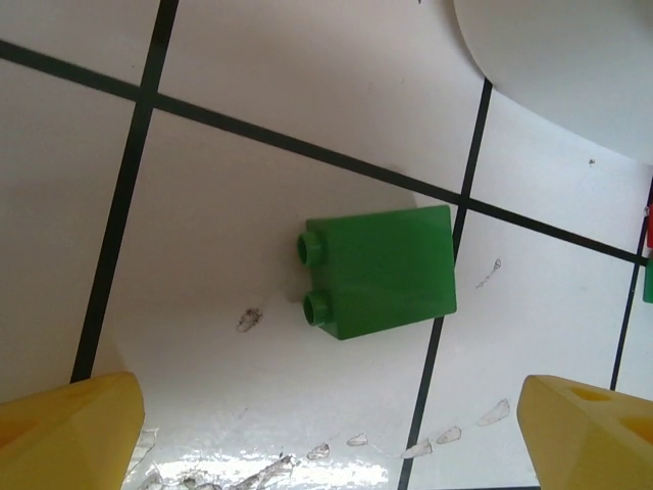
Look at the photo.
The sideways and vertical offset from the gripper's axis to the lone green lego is 1 cm right and 2 cm up.
